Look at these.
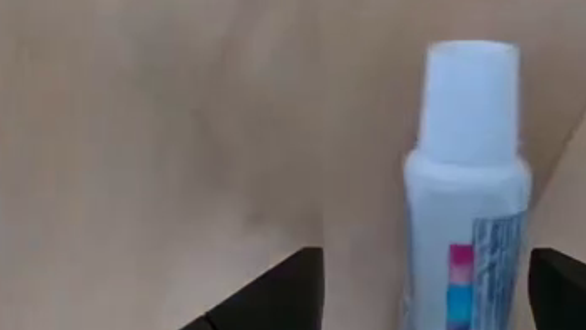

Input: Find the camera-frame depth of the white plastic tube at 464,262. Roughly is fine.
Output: 93 millimeters
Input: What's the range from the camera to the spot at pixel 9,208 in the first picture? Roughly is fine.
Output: 119 millimeters
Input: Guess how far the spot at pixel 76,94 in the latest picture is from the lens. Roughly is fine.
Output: 109 millimeters
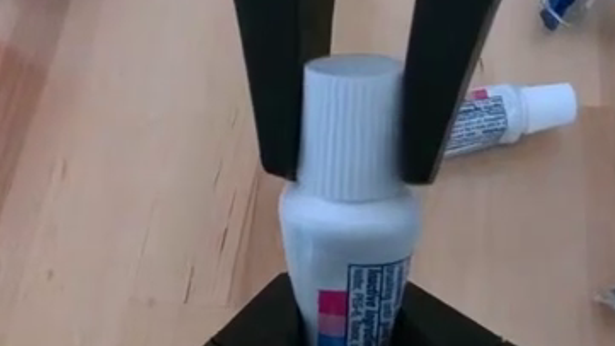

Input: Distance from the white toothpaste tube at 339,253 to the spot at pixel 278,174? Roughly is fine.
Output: 15 millimeters
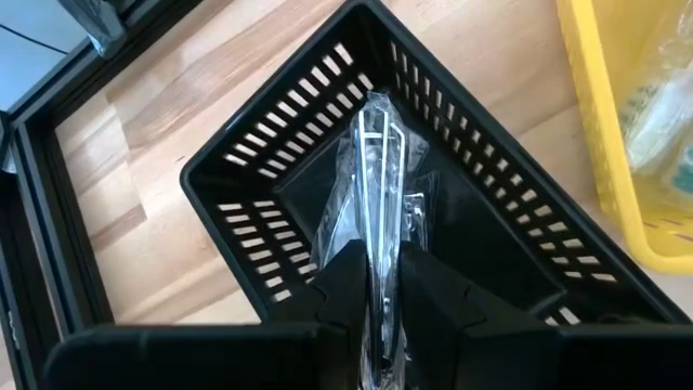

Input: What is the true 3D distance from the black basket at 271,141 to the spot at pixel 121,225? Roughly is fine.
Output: 145 millimeters
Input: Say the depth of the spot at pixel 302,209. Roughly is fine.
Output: 190 millimeters
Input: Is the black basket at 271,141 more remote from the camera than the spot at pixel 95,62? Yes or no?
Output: No
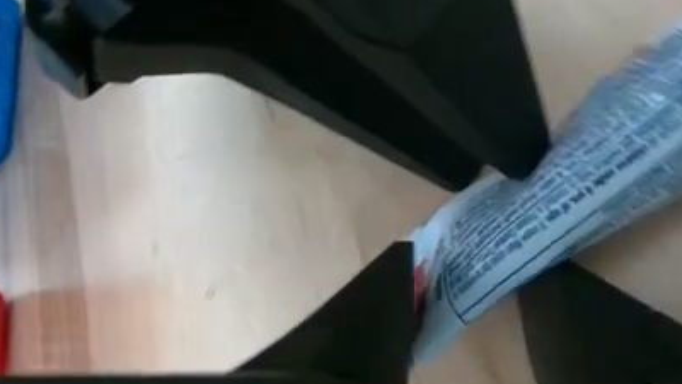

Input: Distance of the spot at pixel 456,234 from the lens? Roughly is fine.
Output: 106 millimeters
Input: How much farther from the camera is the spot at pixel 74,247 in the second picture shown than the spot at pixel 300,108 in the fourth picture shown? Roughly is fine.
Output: 104 millimeters
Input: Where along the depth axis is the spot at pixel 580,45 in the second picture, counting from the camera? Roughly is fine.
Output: 233 millimeters
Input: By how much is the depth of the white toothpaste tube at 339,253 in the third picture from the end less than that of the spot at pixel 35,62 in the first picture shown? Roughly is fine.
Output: 27 millimeters
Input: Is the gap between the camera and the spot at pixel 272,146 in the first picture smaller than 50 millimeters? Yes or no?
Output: No
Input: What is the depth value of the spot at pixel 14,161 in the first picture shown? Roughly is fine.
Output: 115 millimeters
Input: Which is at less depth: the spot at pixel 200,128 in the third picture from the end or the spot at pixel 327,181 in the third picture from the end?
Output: The spot at pixel 327,181 in the third picture from the end
